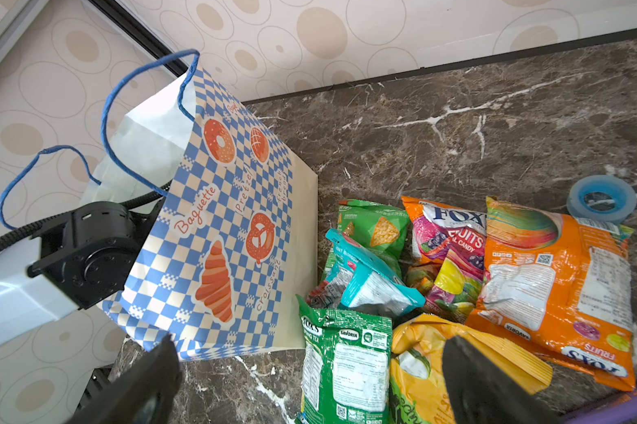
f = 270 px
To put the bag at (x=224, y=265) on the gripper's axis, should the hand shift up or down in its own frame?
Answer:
Down.
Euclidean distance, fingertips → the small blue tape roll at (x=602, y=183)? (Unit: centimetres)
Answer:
36.8 cm.
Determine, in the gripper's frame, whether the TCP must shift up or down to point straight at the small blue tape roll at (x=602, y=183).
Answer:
Down.
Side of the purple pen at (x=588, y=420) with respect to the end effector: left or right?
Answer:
Right.
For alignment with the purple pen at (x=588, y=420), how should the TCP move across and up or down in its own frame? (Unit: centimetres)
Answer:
Right 23.8 cm; down 17.8 cm.
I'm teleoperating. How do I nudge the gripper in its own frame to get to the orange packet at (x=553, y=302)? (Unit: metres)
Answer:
Right 0.230 m; down 0.112 m; forward 0.124 m.
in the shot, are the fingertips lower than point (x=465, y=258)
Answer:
Yes.
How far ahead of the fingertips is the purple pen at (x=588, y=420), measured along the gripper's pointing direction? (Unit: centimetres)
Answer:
6.4 cm.
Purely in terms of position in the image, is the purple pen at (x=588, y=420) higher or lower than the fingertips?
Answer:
Lower.
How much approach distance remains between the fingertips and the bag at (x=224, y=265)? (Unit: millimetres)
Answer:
143 mm.
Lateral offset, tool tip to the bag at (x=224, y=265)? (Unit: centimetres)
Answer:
Left 8.0 cm.
